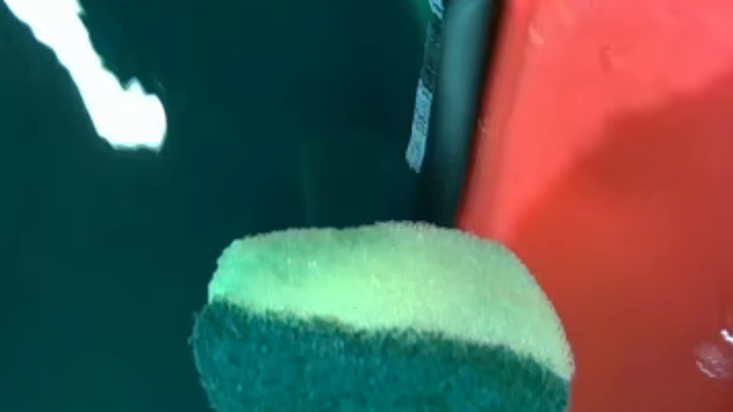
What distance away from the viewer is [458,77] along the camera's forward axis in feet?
0.706

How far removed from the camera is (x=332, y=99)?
221 millimetres

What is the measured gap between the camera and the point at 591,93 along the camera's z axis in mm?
224

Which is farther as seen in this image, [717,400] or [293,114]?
[717,400]

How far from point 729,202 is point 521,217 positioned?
7.2 cm

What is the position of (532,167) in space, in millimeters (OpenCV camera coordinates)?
(56, -13, 228)

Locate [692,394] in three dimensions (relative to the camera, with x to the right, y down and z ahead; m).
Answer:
(0.121, 0.070, 0.244)

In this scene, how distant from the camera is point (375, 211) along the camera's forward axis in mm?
227

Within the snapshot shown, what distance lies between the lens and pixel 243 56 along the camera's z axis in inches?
8.56

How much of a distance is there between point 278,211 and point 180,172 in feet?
0.115

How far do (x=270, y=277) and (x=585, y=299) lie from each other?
0.588 feet

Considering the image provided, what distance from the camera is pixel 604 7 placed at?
0.220 meters

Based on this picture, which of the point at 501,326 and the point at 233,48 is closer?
the point at 501,326

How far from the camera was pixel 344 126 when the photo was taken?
222 millimetres

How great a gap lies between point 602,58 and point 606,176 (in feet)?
0.127

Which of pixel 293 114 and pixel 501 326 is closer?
pixel 501 326

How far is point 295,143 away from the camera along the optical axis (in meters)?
0.222

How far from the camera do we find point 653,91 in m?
0.225

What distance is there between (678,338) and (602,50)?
10.6 centimetres

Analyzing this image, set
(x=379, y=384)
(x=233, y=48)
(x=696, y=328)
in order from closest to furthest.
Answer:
(x=379, y=384) < (x=233, y=48) < (x=696, y=328)

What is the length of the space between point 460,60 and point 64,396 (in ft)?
0.590

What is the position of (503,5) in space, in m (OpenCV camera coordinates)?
(0.043, -0.063, 0.216)

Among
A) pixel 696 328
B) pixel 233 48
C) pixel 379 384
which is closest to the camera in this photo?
pixel 379 384
